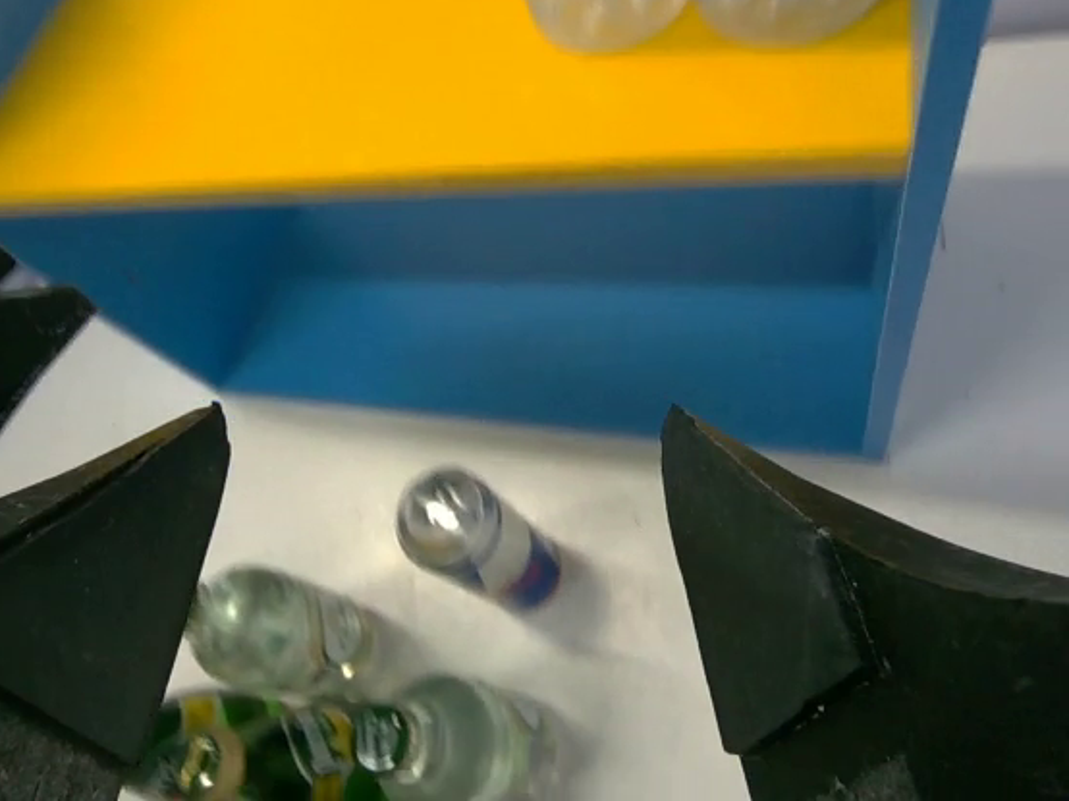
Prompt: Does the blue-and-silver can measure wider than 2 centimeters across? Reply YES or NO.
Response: YES

